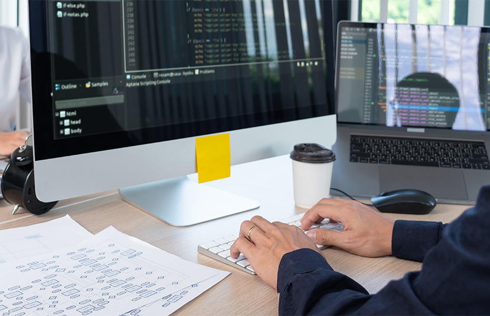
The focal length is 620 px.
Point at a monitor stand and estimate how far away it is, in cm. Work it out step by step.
Location: (184, 201)
Opposite edges: (121, 196), (258, 206)
Size in pixels = √((258 − 121)² + (206 − 196)²) = 137 px
Real size ≈ 23.3 cm
Distance = focal length × real size ÷ size in pixels = 620 × 23.3 ÷ 137 = 105.4 cm
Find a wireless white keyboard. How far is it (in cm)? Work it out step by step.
Location: (242, 261)
Opposite edges: (198, 252), (340, 223)
Size in pixels = √((340 − 198)² + (252 − 223)²) = 145 px
Real size ≈ 20.2 cm
Distance = focal length × real size ÷ size in pixels = 620 × 20.2 ÷ 145 = 86.4 cm
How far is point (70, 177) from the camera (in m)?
0.89
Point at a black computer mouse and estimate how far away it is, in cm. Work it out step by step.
Location: (404, 201)
Opposite edges: (371, 201), (436, 202)
Size in pixels = √((436 − 371)² + (202 − 201)²) = 65 px
Real size ≈ 10.8 cm
Distance = focal length × real size ÷ size in pixels = 620 × 10.8 ÷ 65 = 103.0 cm
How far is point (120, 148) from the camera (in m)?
0.93
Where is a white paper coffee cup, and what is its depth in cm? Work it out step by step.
Location: (311, 173)
Opposite edges: (309, 208), (313, 144)
Size in pixels = √((313 − 309)² + (208 − 144)²) = 64 px
Real size ≈ 10.8 cm
Distance = focal length × real size ÷ size in pixels = 620 × 10.8 ÷ 64 = 104.6 cm
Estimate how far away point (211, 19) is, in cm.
99.7
